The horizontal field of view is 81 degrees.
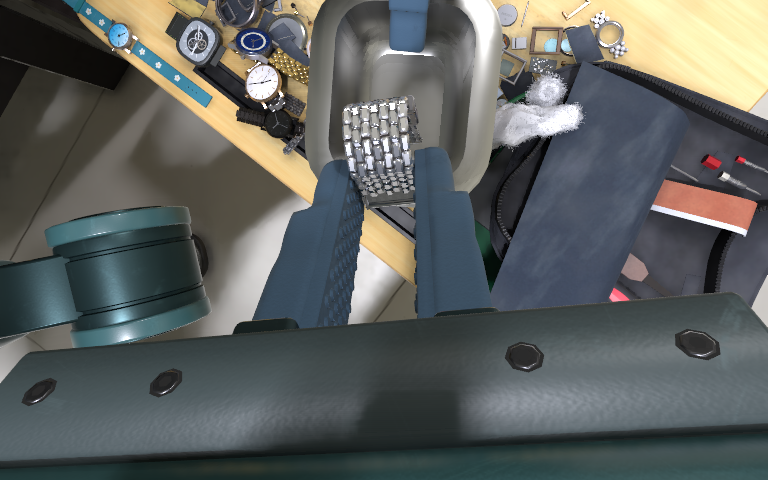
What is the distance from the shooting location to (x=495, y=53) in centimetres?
25.2

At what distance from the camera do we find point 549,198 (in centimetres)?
33.3

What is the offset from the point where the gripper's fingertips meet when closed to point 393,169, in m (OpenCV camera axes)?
(0.001, -0.001, -0.018)

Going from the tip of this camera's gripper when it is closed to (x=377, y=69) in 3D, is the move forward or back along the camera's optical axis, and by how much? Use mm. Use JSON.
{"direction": "forward", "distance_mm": 152}

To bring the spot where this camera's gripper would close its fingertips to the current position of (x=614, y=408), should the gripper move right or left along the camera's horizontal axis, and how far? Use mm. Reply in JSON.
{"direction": "right", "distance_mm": 25}

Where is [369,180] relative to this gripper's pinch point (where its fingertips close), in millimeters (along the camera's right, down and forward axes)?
(-6, 1, -10)

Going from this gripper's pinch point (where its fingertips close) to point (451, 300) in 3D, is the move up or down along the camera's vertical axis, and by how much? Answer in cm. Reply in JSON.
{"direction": "down", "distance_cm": 3.1}

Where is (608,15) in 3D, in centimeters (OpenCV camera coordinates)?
(20.2, -20.2, 40.9)

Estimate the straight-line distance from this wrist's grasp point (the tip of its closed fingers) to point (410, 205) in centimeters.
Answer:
11.6

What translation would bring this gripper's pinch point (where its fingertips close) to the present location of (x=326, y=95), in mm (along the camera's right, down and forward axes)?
(-35, -65, 115)

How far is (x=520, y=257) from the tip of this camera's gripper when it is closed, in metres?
0.219

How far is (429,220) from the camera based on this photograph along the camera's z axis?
109mm

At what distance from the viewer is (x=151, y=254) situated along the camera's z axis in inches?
13.37

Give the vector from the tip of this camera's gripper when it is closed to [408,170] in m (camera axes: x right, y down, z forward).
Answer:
(0.006, 0.000, -0.018)

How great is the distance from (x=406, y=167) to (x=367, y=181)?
0.049 feet

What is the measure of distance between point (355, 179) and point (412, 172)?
0.017 m

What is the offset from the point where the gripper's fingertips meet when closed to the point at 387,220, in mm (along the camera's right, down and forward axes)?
(2, 1, 301)

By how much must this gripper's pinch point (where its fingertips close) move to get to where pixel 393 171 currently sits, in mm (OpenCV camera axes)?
(1, 0, -18)

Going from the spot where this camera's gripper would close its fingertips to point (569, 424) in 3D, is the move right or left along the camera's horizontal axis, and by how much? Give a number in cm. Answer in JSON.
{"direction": "right", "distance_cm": 1.9}
